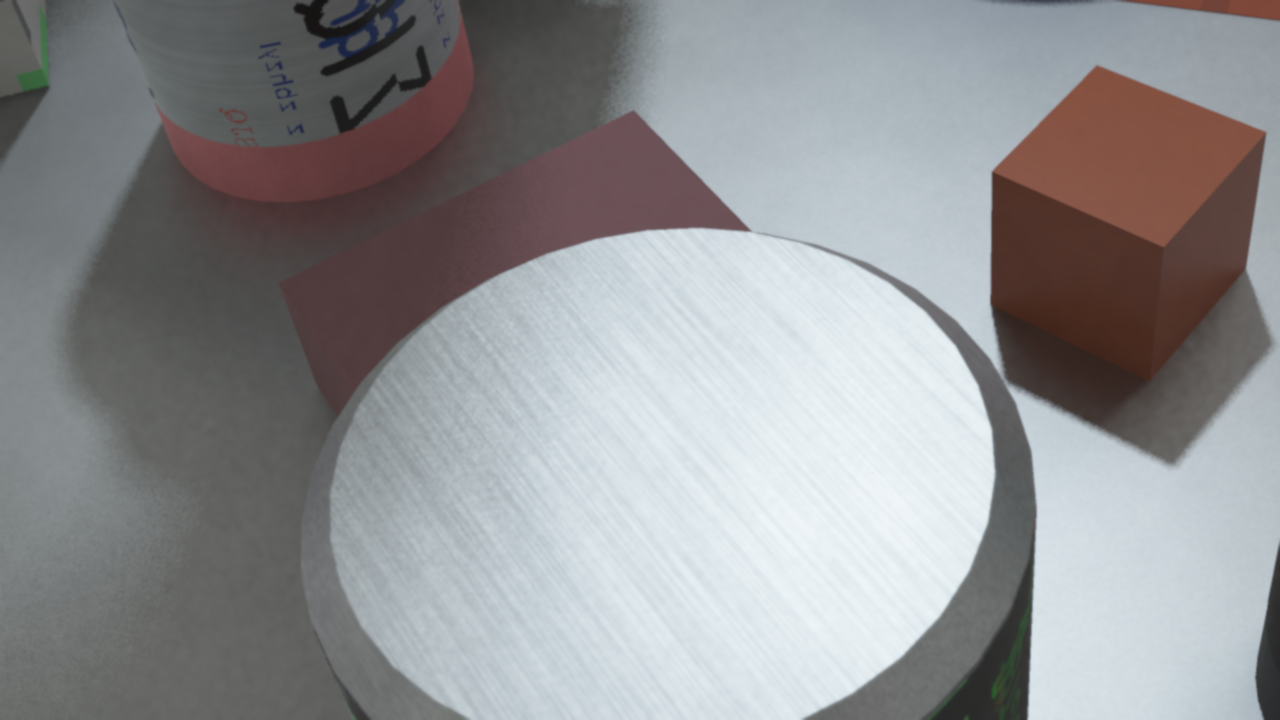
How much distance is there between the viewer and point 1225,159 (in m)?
0.321

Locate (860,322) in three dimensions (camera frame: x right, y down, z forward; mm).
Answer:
(23, -4, 202)

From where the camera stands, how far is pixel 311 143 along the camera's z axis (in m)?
0.381

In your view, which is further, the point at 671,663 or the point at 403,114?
the point at 403,114

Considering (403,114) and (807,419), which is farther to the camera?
(403,114)

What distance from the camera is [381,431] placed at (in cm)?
20.0

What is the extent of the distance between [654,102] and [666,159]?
2.25 inches

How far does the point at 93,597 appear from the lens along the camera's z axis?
1.087ft

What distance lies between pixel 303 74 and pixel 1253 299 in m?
0.179

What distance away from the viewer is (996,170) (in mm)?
326

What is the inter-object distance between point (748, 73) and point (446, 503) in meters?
0.225

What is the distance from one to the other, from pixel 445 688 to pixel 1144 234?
17.4 centimetres

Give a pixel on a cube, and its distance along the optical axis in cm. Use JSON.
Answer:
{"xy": [1123, 219], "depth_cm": 31.5}

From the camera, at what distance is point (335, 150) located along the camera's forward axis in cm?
38.4

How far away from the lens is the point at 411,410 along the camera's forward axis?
20.2 centimetres

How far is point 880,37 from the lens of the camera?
0.404 meters

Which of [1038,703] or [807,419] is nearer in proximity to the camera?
[807,419]

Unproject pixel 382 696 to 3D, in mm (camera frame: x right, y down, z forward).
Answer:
(-24, 31, 181)
